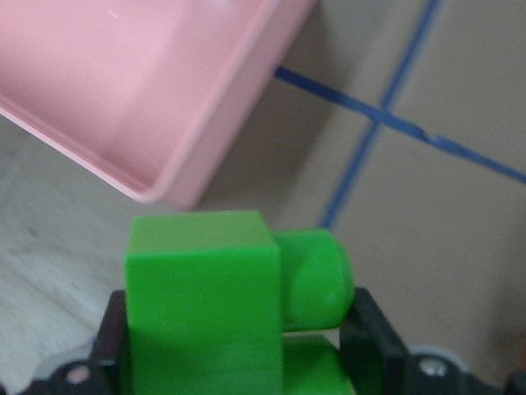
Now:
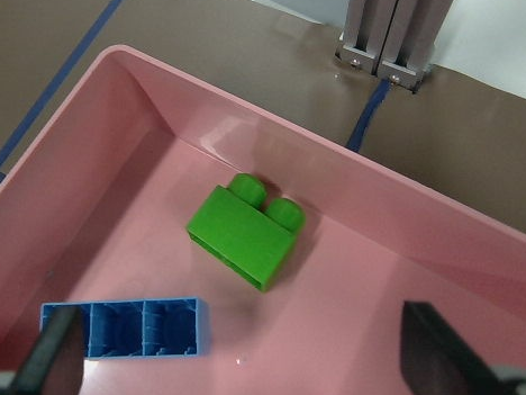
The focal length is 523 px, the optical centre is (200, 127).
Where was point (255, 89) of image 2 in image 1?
out of view
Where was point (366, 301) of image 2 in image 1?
out of view
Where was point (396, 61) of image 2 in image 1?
out of view
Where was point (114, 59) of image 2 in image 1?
out of view
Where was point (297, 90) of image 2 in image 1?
out of view
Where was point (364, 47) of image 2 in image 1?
out of view
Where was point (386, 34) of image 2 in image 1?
out of view
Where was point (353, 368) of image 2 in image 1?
[184, 19]
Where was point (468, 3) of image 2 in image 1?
out of view
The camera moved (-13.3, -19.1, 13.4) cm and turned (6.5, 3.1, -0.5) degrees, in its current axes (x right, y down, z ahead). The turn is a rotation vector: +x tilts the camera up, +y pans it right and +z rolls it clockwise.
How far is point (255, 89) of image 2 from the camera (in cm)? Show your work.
In image 1: out of view, so can't triangulate
Estimated depth ≈ 41.8 cm
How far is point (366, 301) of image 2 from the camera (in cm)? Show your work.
In image 1: out of view, so can't triangulate
Estimated depth ≈ 33.9 cm
